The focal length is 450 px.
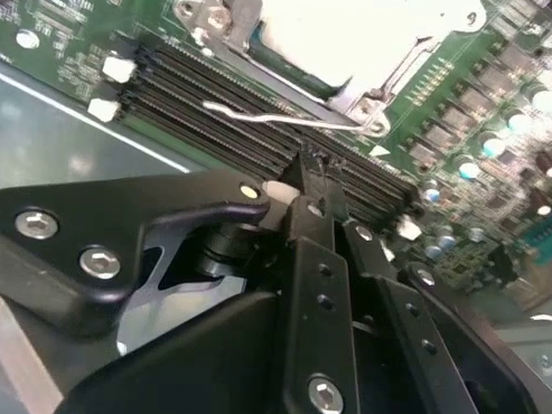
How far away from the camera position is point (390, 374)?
0.081m

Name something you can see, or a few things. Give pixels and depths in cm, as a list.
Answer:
- silvery cpu cover [244, 20]: 16.6 cm
- thin silvery locking lever [262, 116]: 19.7 cm

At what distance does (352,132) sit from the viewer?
0.198 meters

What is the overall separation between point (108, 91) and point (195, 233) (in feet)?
0.329

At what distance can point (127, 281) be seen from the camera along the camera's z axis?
70mm

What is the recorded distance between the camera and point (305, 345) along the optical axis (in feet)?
0.229

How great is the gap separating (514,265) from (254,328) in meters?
0.192

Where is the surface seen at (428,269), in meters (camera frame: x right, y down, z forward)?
(0.042, 0.017, 0.123)

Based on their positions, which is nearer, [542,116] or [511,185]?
[542,116]

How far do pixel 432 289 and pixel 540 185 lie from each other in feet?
0.436

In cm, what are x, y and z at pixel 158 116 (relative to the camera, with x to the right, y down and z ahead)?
(-5.2, -4.0, 19.9)

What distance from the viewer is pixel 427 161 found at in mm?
200

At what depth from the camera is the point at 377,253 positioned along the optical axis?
0.389ft

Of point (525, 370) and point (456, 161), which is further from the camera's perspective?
point (456, 161)

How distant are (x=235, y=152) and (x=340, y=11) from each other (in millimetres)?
79

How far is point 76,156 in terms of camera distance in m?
0.200

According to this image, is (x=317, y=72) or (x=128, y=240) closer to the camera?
(x=128, y=240)

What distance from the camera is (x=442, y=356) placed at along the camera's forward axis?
0.271 ft
